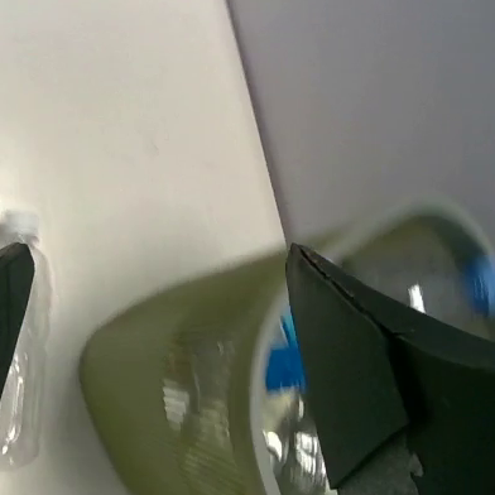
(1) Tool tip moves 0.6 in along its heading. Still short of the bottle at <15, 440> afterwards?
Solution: yes
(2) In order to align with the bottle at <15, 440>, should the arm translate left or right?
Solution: left
